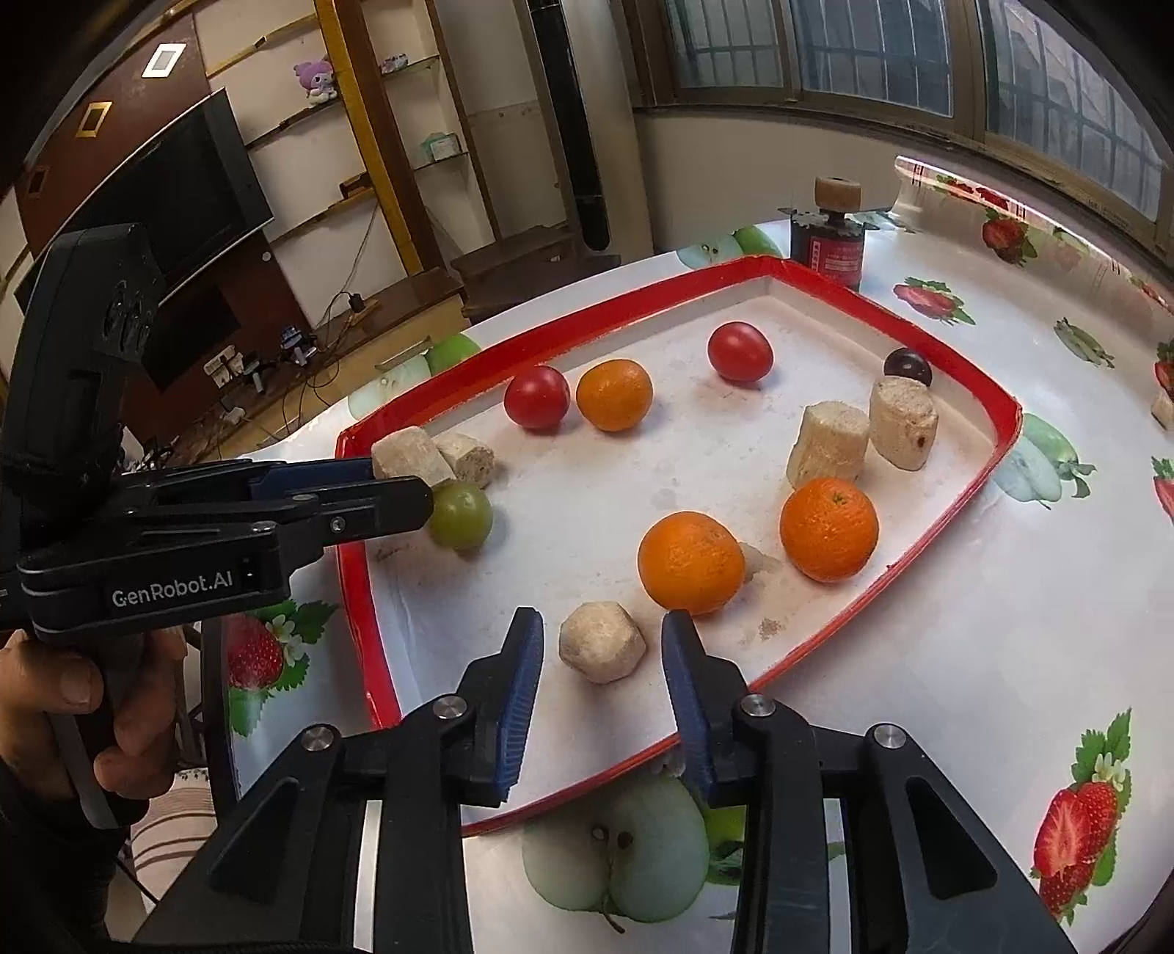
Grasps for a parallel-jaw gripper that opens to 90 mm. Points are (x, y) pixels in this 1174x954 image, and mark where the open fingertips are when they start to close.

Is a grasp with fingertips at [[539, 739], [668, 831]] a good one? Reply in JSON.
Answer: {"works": true}

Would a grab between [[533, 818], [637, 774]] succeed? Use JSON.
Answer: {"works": false, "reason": "too_narrow"}

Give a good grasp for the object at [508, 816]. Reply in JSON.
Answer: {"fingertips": [[565, 759], [603, 832]]}

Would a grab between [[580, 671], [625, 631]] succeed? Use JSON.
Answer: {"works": false, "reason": "too_narrow"}

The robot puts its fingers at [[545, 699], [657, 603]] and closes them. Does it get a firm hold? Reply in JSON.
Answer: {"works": true}

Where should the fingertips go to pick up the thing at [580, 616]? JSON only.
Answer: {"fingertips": [[536, 679], [669, 620]]}

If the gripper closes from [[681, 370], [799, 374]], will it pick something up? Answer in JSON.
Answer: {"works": true}

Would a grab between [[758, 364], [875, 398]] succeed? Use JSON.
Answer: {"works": false, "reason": "finger_hits_object"}

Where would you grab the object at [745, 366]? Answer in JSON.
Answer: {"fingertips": [[683, 354], [800, 385]]}

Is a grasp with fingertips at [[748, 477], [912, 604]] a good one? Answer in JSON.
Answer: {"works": true}

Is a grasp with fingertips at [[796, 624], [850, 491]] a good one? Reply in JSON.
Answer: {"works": false, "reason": "blocked"}

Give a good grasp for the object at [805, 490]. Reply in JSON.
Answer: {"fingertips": [[752, 516], [889, 580]]}

